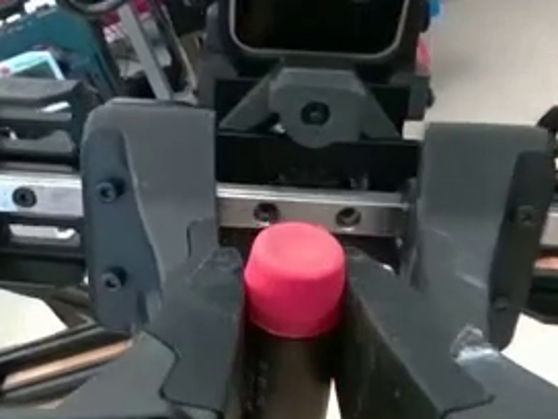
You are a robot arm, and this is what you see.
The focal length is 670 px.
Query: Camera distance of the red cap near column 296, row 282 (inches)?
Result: 3.4 inches.
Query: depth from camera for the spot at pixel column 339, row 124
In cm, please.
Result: 16.4 centimetres.
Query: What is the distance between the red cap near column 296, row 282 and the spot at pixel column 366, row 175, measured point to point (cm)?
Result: 8.4 centimetres.
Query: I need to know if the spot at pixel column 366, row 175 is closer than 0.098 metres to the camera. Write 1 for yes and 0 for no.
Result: 0
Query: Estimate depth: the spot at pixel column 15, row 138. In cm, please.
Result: 16.7 centimetres.
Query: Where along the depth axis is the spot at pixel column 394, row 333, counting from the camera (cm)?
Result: 7.7 centimetres.
